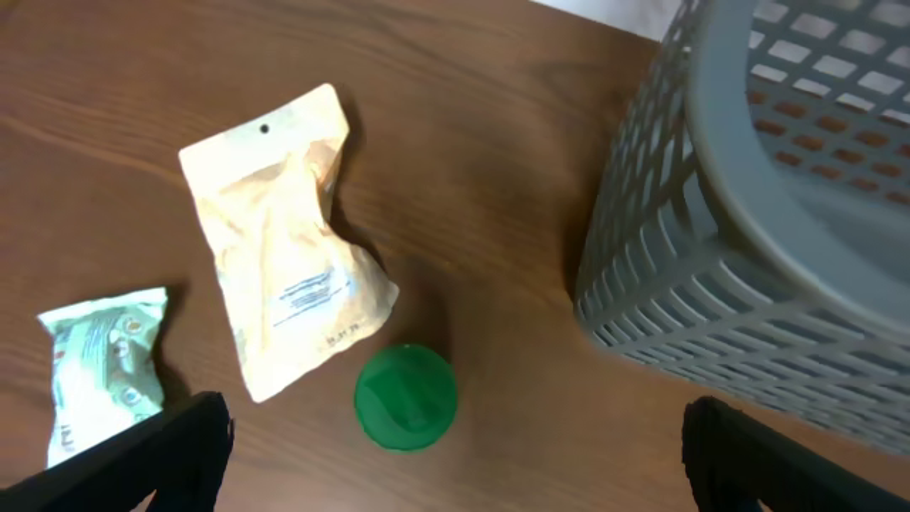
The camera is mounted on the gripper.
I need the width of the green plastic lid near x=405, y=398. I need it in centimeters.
The green plastic lid near x=405, y=398 measures 6.3 cm across.

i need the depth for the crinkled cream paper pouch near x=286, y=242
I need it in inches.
From where the picture was taken, the crinkled cream paper pouch near x=286, y=242 is about 14.2 in away.

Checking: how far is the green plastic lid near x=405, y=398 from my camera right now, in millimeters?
Along the camera's viewing axis, the green plastic lid near x=405, y=398 is 287 mm out.

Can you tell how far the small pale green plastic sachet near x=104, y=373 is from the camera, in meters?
The small pale green plastic sachet near x=104, y=373 has a depth from the camera of 0.301 m.

